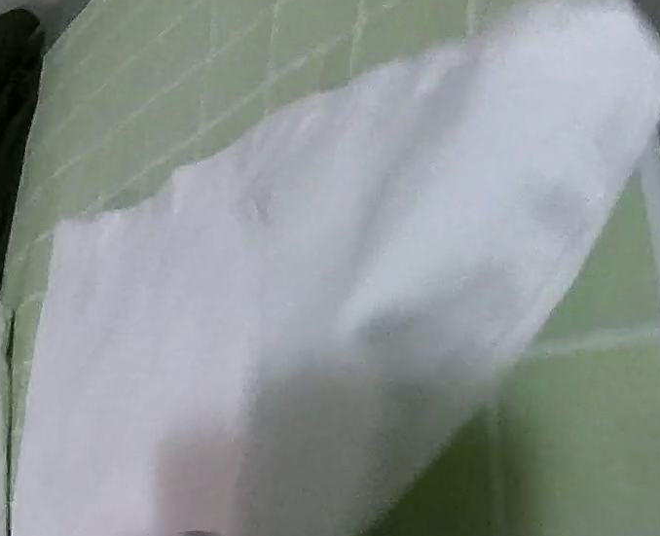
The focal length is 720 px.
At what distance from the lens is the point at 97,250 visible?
302mm

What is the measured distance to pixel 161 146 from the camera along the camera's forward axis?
1.016 ft

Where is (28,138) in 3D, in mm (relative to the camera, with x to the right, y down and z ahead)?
(-208, -96, 475)

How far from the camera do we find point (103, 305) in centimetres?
28.6

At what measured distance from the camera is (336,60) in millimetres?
225

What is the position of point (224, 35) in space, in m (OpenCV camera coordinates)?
(-0.042, -0.098, 0.290)

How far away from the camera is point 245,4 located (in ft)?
0.931

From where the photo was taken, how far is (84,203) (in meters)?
0.367

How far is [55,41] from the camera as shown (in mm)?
489

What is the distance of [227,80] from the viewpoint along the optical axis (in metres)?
0.279

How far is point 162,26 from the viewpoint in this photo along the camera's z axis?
0.343m
